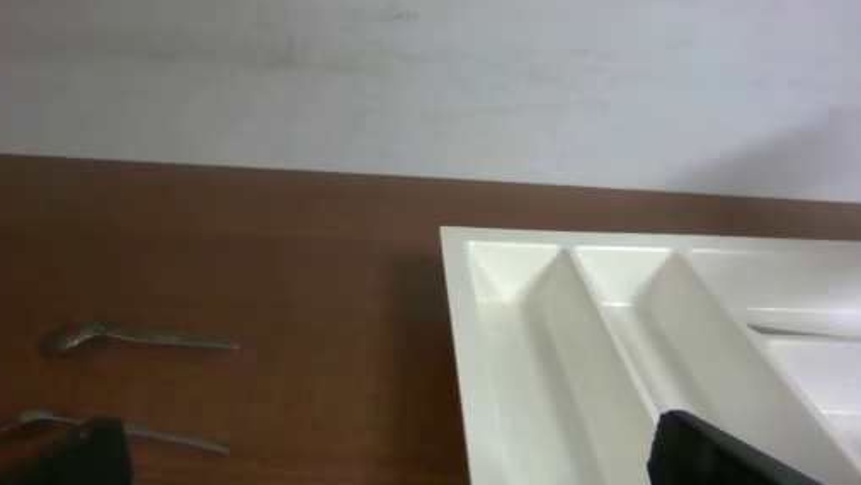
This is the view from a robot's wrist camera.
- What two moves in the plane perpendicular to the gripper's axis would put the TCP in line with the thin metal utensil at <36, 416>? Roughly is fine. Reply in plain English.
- Aligning the claw with the thin metal utensil at <36, 416> in the tool frame takes 20 centimetres to the left and 15 centimetres down.
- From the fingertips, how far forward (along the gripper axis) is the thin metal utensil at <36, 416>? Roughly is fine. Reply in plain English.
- Approx. 17 centimetres.
